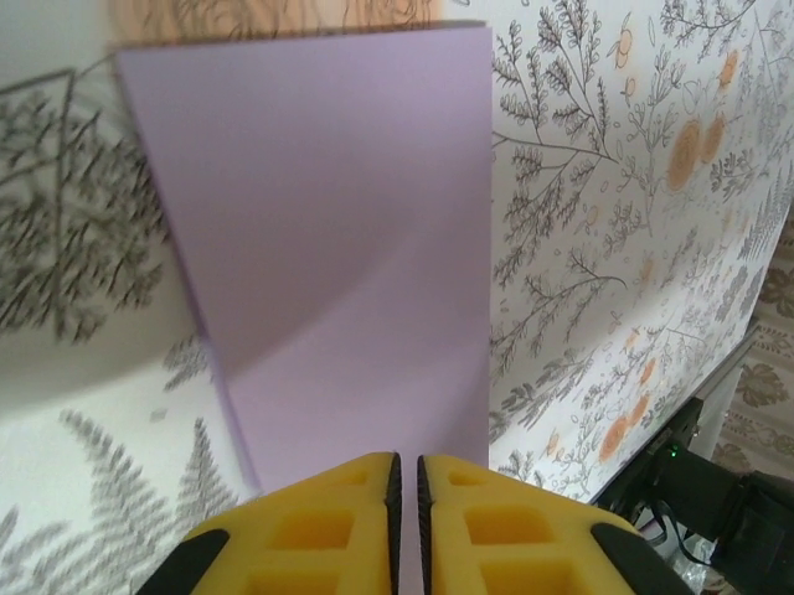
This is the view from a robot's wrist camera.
- Under 30 mm from my fingertips to the lilac paper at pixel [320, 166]?
(A) Yes (B) No
- (B) No
